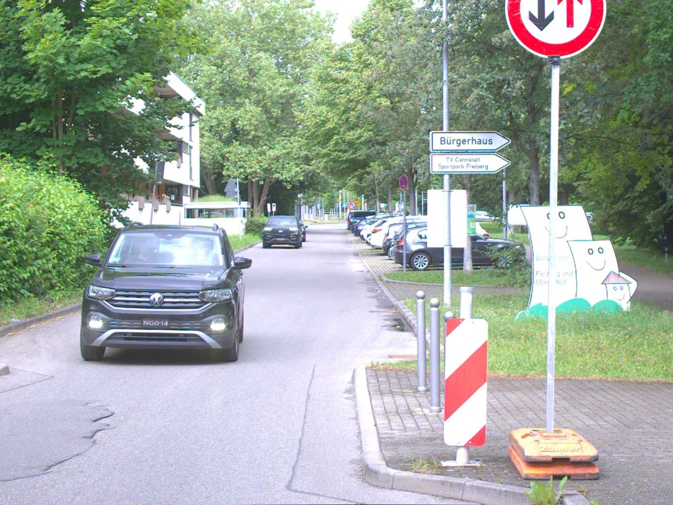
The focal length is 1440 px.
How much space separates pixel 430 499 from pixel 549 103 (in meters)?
18.1

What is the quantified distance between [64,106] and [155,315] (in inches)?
632

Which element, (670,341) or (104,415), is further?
(670,341)

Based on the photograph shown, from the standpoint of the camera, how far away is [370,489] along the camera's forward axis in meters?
8.41

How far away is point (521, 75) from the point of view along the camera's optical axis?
81.3 ft

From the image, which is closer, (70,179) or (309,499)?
(309,499)

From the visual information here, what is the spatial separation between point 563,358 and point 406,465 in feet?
25.2

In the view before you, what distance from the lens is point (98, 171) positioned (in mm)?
32912

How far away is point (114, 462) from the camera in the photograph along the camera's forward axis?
945 cm

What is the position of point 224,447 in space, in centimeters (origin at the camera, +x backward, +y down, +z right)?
(-1016, 136, -79)

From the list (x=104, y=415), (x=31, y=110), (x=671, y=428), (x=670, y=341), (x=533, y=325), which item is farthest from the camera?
(x=31, y=110)

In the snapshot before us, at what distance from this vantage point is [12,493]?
27.4 ft

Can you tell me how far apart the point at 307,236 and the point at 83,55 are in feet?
152

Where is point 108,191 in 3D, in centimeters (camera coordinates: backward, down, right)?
(-3251, -137, -514)

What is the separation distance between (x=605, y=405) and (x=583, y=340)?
227 inches

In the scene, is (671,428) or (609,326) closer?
(671,428)

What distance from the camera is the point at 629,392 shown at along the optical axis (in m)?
13.7

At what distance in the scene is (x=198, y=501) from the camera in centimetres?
806

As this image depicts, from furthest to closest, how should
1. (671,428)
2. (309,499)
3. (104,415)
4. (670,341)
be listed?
1. (670,341)
2. (104,415)
3. (671,428)
4. (309,499)

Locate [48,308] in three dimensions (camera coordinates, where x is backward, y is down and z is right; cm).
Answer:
(-2194, 85, -437)

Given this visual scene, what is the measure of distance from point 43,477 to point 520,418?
164 inches

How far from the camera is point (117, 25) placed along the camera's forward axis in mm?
29080

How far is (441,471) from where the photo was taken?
8.51m
